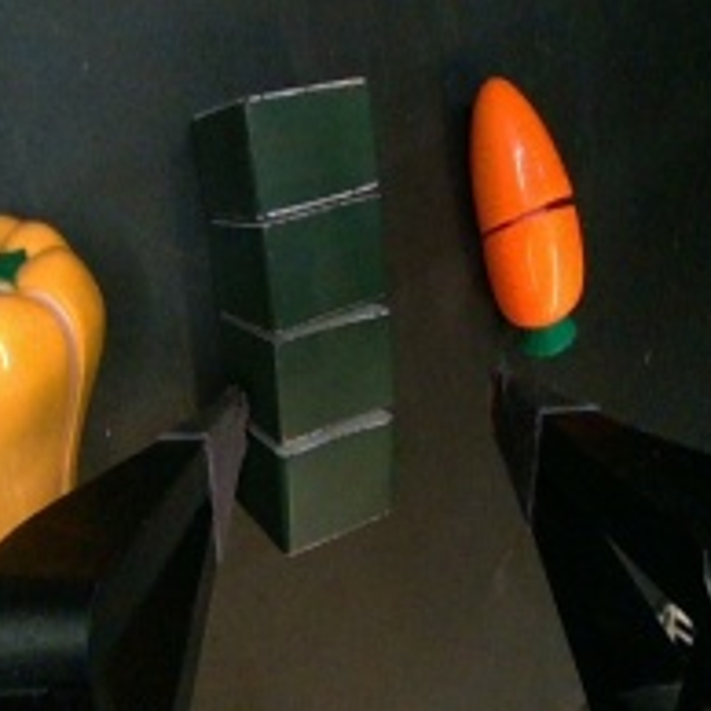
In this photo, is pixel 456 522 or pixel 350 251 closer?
pixel 350 251

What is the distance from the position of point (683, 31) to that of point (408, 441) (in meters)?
0.23

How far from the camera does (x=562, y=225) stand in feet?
0.70

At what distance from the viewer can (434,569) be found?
0.25m

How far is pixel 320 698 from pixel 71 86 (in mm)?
177

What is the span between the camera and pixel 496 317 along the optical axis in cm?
24.7

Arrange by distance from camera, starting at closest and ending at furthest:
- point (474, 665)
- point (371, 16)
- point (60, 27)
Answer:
point (60, 27), point (371, 16), point (474, 665)

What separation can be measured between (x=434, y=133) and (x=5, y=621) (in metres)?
0.18

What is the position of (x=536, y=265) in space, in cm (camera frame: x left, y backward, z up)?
(-6.8, -21.6, 2.5)

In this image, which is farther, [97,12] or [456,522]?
[456,522]

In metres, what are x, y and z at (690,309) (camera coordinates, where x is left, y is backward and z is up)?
(-0.200, -0.344, 0.021)

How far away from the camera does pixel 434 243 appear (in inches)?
8.77

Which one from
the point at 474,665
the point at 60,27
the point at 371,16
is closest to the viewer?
the point at 60,27

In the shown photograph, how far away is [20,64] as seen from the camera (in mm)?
138

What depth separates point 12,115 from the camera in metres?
0.14

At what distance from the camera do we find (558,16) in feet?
0.81

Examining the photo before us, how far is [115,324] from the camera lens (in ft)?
0.52

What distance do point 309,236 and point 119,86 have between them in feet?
0.20

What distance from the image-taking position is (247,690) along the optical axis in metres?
0.20

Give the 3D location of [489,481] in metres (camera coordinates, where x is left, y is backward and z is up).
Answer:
(-0.059, -0.258, -0.042)

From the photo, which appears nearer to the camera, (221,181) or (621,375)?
(221,181)

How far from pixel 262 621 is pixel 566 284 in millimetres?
145
